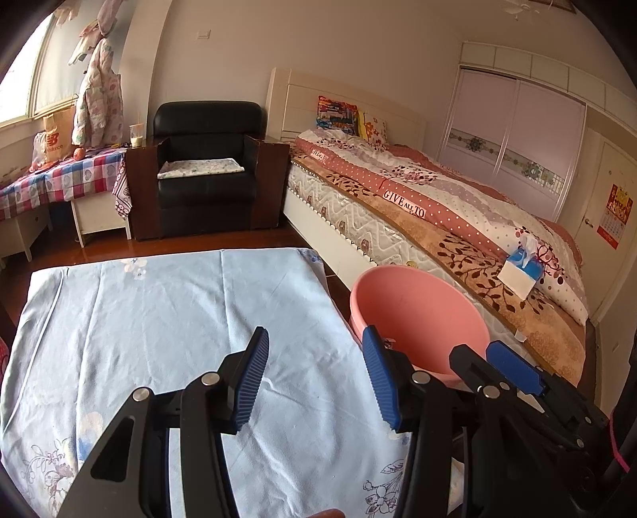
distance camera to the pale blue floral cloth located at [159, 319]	265 millimeters.
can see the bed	Yep.
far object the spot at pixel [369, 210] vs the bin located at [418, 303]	The spot at pixel [369, 210].
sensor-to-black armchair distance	1168 millimeters.
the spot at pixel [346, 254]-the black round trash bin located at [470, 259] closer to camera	Not in frame.
